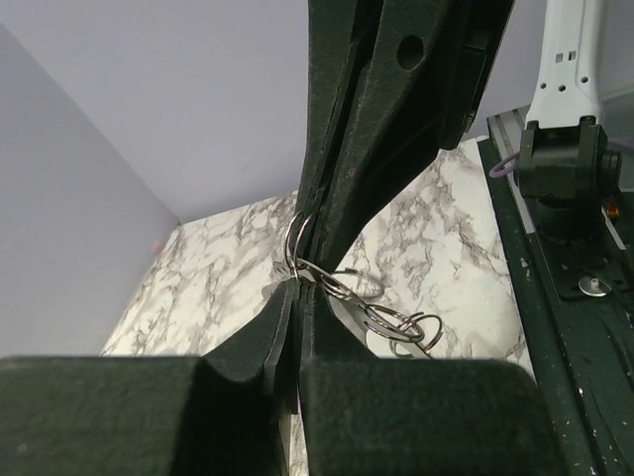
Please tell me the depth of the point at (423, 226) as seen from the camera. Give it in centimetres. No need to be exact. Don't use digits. Fifty-eight centimetres.
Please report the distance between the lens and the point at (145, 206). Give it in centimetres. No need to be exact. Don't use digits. Eighty-nine centimetres.
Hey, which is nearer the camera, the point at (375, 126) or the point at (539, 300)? The point at (375, 126).
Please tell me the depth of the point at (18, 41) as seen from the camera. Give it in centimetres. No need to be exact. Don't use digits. Seventy centimetres.
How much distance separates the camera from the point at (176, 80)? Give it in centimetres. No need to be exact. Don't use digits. Seventy-two centimetres.
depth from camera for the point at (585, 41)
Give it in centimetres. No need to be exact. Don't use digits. Thirty-six centimetres.
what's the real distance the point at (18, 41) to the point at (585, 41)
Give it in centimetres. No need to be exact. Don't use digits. Eighty-nine centimetres.
